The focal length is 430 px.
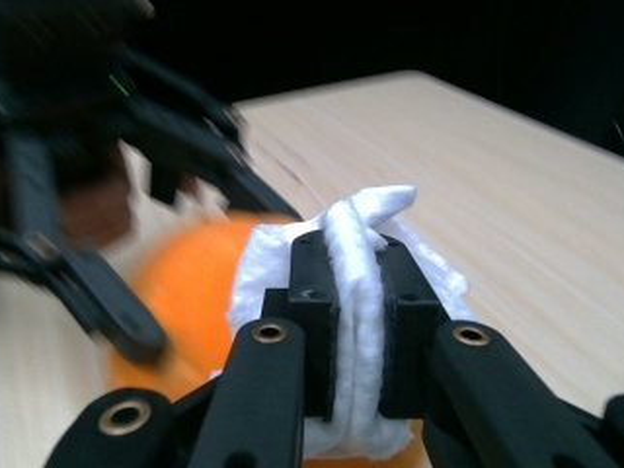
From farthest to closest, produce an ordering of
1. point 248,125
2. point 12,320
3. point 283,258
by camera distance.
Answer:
point 248,125 → point 12,320 → point 283,258

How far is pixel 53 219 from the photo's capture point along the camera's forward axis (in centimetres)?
12.9

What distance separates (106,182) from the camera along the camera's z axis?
18.7 cm

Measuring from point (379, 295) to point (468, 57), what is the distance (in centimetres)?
146.9

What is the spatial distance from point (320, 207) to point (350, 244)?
29.3 cm

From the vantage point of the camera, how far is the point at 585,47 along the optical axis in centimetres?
140.0

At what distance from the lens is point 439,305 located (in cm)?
7.5

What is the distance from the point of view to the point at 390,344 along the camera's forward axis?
0.251 feet

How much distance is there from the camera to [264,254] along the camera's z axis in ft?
0.34

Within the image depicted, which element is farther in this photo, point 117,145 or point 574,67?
point 574,67

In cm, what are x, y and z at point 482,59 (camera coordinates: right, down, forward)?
(55.7, -57.1, 139.1)

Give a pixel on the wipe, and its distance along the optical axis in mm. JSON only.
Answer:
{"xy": [357, 293], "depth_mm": 80}

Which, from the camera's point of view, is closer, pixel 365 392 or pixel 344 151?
pixel 365 392

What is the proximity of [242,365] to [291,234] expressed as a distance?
5.3 centimetres

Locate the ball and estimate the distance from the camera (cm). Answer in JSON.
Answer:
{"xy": [182, 272], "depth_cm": 12.3}

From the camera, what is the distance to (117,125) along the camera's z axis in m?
0.17

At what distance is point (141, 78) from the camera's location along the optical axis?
0.588 ft

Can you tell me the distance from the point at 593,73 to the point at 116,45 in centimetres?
168.0

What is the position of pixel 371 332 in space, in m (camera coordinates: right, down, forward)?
(0.011, 0.018, 0.078)
